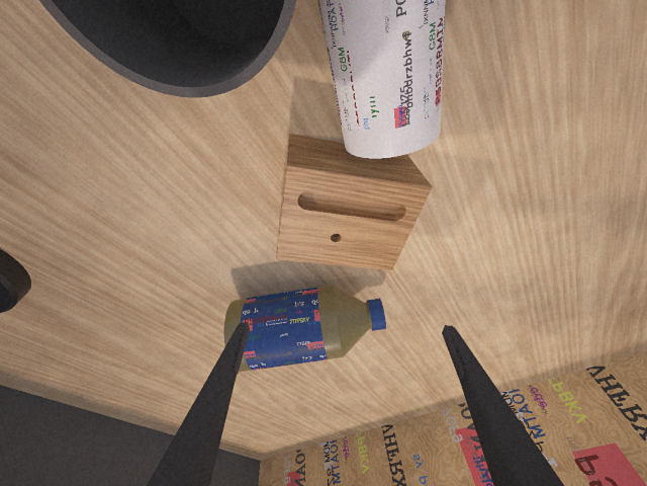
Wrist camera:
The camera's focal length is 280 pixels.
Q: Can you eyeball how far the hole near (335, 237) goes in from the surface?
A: 0.008 meters
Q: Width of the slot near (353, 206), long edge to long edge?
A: 0.013 meters
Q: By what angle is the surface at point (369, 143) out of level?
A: 36°
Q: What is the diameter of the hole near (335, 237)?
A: 0.008 meters
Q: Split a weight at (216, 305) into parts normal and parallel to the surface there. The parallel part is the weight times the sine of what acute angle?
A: 0°
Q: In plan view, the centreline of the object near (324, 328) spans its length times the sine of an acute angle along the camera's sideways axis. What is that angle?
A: 86°
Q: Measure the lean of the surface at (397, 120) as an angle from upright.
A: 86°
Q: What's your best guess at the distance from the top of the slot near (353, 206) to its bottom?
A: 0.007 meters
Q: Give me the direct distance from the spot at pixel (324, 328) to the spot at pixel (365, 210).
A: 0.116 meters
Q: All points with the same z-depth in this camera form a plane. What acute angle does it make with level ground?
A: 40°
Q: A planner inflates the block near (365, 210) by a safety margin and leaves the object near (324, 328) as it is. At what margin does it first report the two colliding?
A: 0.056 meters
